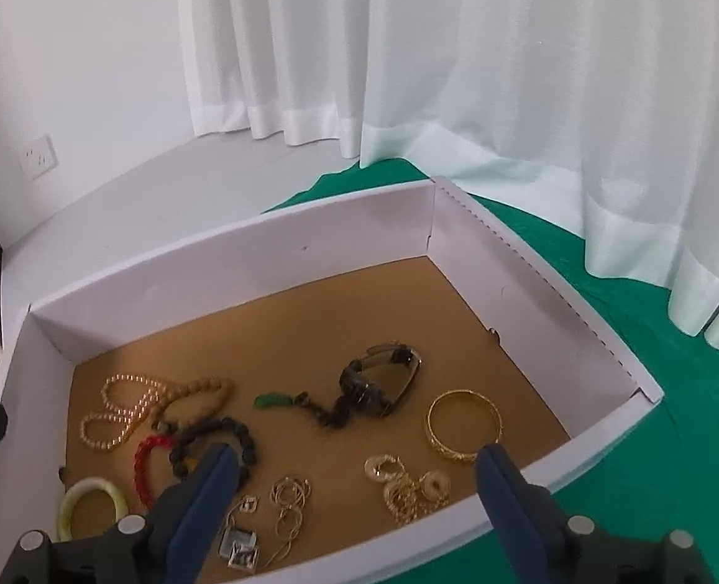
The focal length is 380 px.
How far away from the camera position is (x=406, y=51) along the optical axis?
0.501 m

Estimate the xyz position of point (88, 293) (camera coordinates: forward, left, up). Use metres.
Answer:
(0.316, 0.273, 0.008)

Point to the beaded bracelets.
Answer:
(212, 441)

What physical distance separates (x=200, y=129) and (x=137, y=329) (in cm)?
79.3

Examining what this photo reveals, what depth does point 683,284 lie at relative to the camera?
0.349 metres

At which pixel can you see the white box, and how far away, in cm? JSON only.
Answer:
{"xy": [237, 261], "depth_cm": 37.2}

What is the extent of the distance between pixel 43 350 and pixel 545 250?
24.19 inches

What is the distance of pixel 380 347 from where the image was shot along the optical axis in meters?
0.327

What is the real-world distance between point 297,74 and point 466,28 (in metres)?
0.375

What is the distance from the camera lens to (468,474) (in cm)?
25.5

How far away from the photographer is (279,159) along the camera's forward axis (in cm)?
74.9

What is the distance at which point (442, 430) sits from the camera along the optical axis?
285 millimetres

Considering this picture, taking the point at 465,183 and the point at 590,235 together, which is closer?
the point at 590,235

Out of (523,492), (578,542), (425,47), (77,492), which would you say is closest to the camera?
(578,542)

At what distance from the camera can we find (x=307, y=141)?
0.801m

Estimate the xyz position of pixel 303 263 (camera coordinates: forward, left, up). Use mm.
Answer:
(403, 59, 31)

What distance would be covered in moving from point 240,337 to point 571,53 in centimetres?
52.3

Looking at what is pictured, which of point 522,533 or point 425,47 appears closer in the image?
point 522,533

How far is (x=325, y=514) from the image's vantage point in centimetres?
23.6
